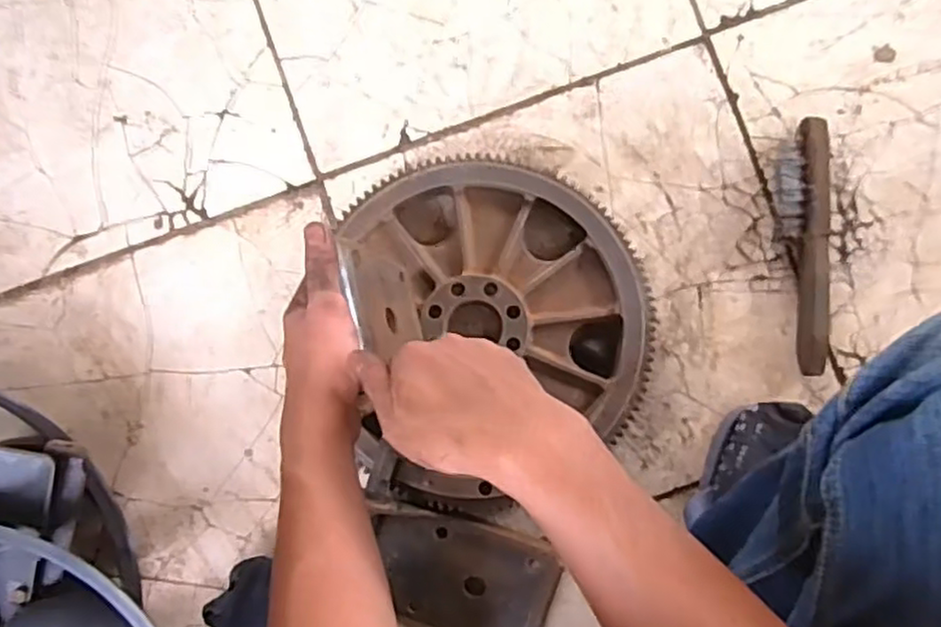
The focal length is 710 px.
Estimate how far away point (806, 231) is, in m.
0.65
